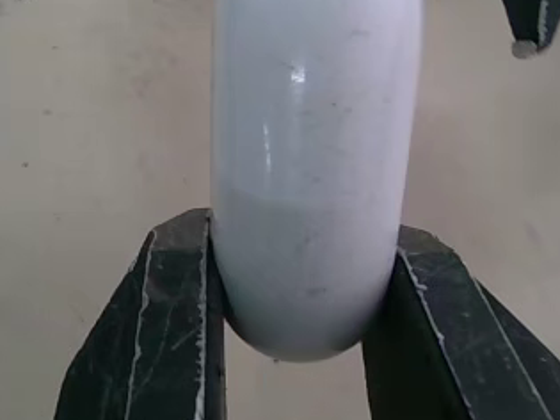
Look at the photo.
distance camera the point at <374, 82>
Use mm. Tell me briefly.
About 68 mm from the camera.
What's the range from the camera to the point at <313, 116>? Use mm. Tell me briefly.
Its depth is about 68 mm.
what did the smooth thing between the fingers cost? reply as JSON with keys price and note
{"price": null, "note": "can't tell the price from a photo"}
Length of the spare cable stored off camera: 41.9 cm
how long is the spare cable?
41.9 cm
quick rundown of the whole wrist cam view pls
A glossy white object with a rounded end sits between two dark, scuffed gripper fingers. Behind it is a plain beige surface with a few small specks. Part of another dark item with a greyish tip shows in the top right corner.
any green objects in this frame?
No, none visible.
